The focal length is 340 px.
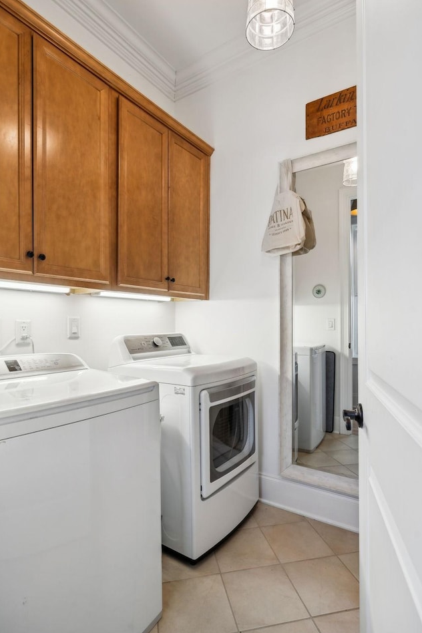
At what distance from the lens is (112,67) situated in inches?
88.7

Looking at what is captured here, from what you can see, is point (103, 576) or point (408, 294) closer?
point (408, 294)

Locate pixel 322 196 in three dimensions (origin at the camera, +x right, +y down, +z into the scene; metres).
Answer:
(0.70, -0.75, 2.11)

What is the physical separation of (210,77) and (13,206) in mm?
1962

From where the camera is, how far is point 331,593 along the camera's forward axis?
147cm

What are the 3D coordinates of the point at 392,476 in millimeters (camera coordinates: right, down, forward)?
(291, 256, 542)

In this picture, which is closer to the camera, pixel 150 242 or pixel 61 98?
pixel 61 98

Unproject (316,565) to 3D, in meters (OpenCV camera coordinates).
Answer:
(0.51, 1.21, 1.64)

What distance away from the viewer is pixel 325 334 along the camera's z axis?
214cm

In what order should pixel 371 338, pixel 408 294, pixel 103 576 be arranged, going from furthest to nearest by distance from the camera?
pixel 103 576 → pixel 371 338 → pixel 408 294

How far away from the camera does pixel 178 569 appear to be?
163 cm

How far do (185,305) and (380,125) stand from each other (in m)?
2.14

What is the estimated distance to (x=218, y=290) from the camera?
2.51 metres

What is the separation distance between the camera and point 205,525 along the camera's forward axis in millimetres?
1664

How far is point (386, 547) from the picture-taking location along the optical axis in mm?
606

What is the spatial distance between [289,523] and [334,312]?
4.23 ft

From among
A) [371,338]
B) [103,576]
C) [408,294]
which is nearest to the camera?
[408,294]

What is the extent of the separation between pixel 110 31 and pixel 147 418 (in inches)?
95.9

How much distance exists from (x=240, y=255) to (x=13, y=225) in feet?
4.75

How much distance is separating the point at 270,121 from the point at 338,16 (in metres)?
0.65

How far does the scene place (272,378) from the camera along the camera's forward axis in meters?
2.24

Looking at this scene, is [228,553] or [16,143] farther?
[228,553]

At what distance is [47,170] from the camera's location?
4.92ft
